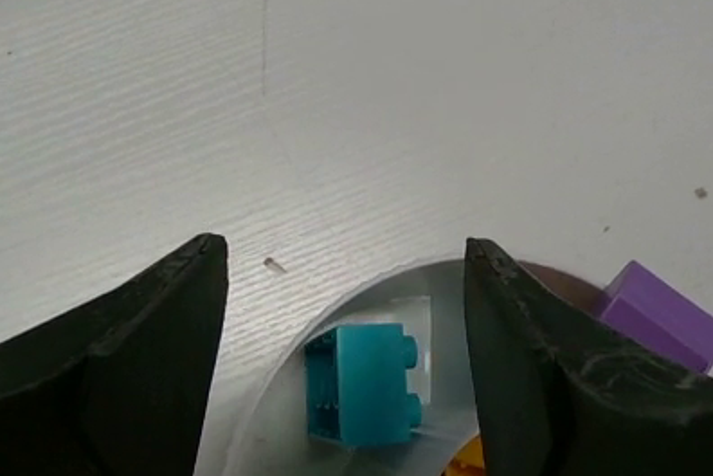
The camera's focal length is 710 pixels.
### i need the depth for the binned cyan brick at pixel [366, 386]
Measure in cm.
18.7 cm

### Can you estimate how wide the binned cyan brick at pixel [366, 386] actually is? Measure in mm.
29 mm

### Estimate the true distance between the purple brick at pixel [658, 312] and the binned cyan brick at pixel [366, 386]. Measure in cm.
8.3 cm

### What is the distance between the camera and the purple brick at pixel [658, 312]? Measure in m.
0.194 m

